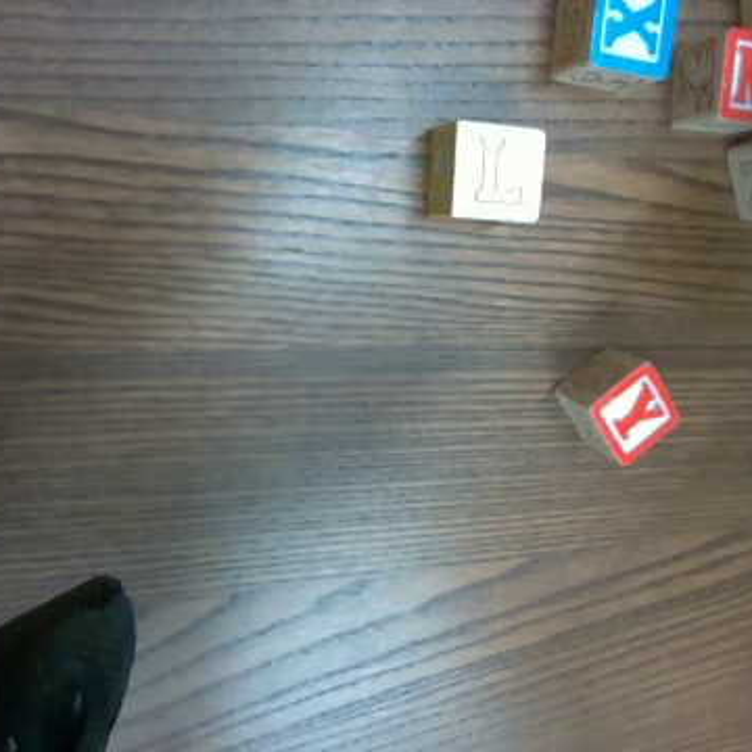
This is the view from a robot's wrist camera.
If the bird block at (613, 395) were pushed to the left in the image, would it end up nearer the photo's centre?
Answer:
Yes.
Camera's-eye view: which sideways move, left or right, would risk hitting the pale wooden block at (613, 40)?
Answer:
Right.
